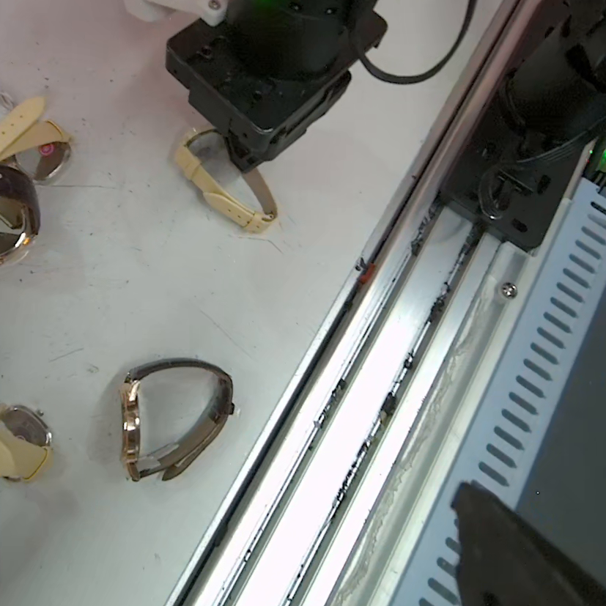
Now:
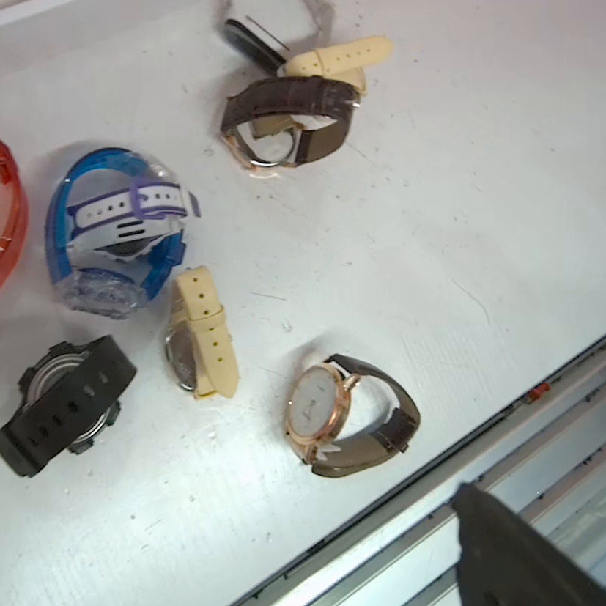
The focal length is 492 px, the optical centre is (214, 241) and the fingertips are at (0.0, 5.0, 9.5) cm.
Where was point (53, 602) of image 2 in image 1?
out of view
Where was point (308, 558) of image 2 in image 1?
[209, 551]
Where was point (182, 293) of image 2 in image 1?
out of view
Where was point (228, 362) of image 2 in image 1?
out of view
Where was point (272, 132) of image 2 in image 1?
out of view
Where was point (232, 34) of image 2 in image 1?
out of view
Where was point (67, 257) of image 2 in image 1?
out of view
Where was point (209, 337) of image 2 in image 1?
out of view
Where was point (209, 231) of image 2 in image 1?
out of view
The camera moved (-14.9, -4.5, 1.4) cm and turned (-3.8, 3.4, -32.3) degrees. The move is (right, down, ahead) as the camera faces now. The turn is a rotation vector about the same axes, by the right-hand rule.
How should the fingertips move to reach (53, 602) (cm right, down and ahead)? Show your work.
Match in image 1: out of view, so can't triangulate
Depth by eye ≈ 22.5 cm
Right of the camera ≈ -7.4 cm
Down from the camera ≈ 15.5 cm
From the fingertips = (right, down, depth) − fingertips = (-7.4, 15.5, 22.5) − (0.0, 5.0, 9.5) = (-7.4, 10.5, 13.0) cm
Would closing now pinch that exact spot? no
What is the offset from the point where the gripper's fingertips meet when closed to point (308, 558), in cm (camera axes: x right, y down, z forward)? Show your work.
Match in image 1: (209, 551)
Lens distortion: small
With the camera's turn undone = (209, 551) rotated by (3.8, -3.4, 32.3) degrees = (30, 456)
Parallax in x = 30 − 308 = -278 px
Pixels from centre = 30 − 214 = -184 px
Depth = (focal length × move right − pixels from centre × move ahead) / parallax = (492 × (-14.9) − (-184) × 1.4) / (-278) = (-7330.8 − (-257.6)) / (-278) = -7073.2 / (-278) = 25.4 cm
Right of the camera ≈ 4.8 cm
Down from the camera ≈ 15.3 cm
From the fingertips = (right, down, depth) − fingertips = (4.8, 15.3, 25.4) − (0.0, 5.0, 9.5) = (4.8, 10.3, 15.9) cm
Would closing now pinch that exact spot? no
